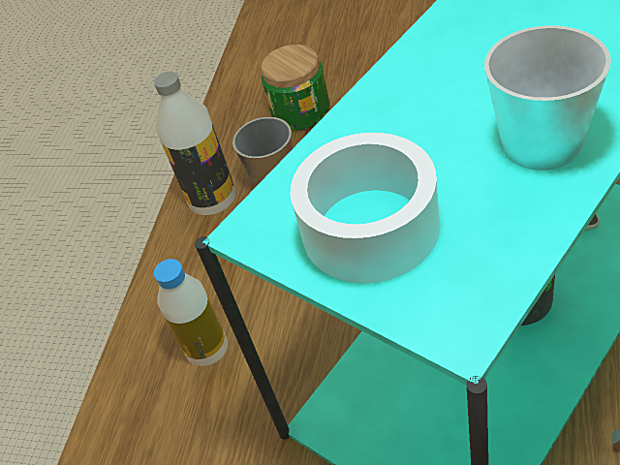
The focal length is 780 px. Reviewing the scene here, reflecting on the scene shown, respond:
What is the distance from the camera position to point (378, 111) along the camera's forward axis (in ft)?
2.140

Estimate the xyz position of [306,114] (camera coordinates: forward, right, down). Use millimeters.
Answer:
(1113, -5, -168)

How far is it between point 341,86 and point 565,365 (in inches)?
22.13

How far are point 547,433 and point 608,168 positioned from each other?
0.315 m

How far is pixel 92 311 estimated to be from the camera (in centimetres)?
179.1

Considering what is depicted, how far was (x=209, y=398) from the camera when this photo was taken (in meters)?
0.869

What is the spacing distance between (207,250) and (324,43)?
76.0 centimetres

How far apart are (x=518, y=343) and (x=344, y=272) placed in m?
0.374

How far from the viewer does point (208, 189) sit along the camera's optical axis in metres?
1.025

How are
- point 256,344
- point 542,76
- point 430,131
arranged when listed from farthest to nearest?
point 256,344
point 430,131
point 542,76

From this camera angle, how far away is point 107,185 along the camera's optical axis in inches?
81.58

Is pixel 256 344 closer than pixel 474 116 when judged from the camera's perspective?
No

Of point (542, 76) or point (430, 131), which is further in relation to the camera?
point (430, 131)

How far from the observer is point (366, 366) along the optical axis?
0.852 m

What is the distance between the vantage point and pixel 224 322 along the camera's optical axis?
93.5 cm

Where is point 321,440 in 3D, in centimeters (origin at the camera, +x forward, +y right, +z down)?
(80.4, 1.1, 21.4)

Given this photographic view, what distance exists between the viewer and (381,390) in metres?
0.830
